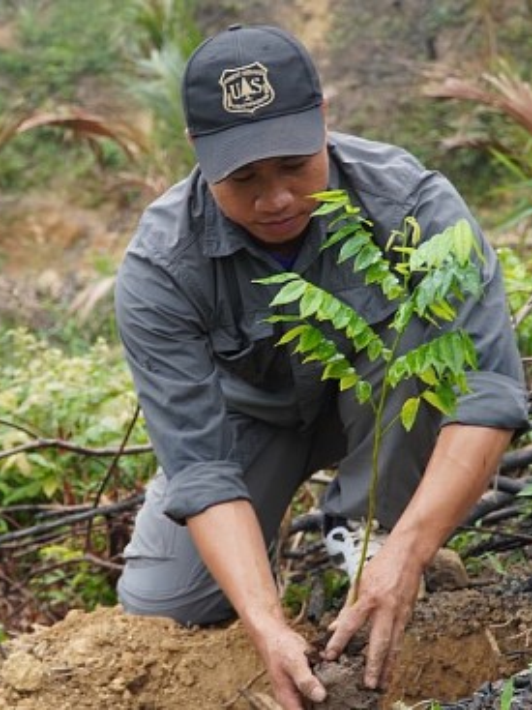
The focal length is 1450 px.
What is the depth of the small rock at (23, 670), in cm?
324.2
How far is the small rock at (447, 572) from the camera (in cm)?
365.2
